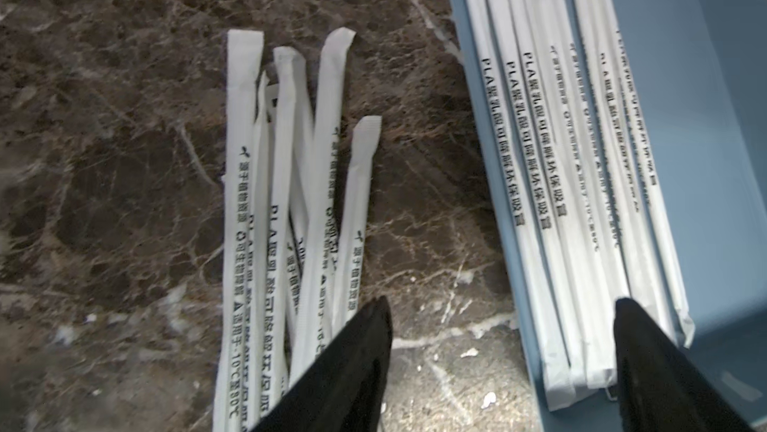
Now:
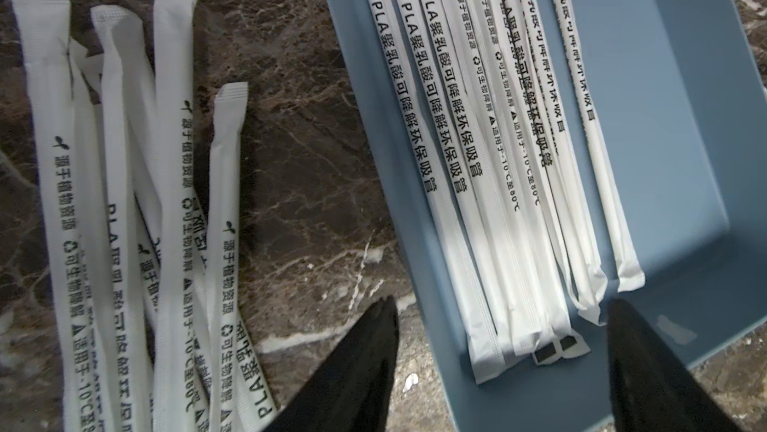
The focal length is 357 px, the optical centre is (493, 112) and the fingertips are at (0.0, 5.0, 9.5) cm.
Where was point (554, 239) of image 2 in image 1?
[626, 282]
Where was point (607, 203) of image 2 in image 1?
[666, 257]
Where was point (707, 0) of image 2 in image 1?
out of view
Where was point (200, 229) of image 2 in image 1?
[333, 234]
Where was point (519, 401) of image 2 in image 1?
out of view
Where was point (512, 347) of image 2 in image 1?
[585, 380]
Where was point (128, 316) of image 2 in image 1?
[276, 301]
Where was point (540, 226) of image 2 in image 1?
[618, 269]
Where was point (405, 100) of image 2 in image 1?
[503, 143]
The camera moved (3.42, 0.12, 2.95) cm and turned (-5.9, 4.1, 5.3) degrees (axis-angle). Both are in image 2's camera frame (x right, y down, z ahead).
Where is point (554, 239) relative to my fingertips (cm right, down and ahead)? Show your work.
Same point in image 1: (626, 282)
Lens distortion: small
Corrected for the turn = (626, 282) rotated by (5.9, -4.1, -5.3) degrees = (605, 225)
Parallax in x = 605 - 554 = 51 px
Pixels from centre = 605 - 493 = 112 px
Depth = (focal length × move right - pixels from centre × move ahead) / parallax = (357 × 3.42 - 112 × 2.95) / 51 = (1220.94 - 330.4) / 51 = 890.54 / 51 = 17.5 cm
Right of the camera ≈ 3.0 cm
Down from the camera ≈ 5.8 cm
Offset = (right, down, depth) - fingertips = (3.0, 5.8, 17.5) - (0.0, 5.0, 9.5) = (3.0, 0.8, 8.0) cm
Between the fingers? no
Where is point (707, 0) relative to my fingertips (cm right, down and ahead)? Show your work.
Same point in image 1: out of view, so can't triangulate
Depth ≈ 19.0 cm
Right of the camera ≈ 11.4 cm
Down from the camera ≈ -5.6 cm
Offset = (right, down, depth) - fingertips = (11.4, -5.6, 19.0) - (0.0, 5.0, 9.5) = (11.4, -10.6, 9.5) cm
Between the fingers? no
